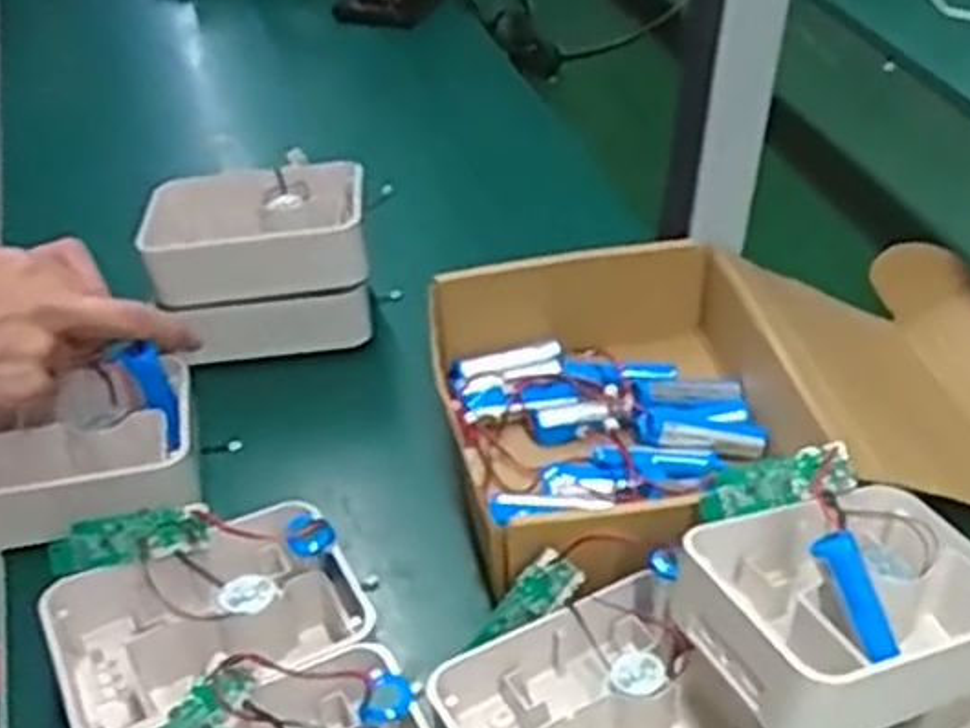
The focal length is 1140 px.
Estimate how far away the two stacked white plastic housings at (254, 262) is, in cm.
72.0
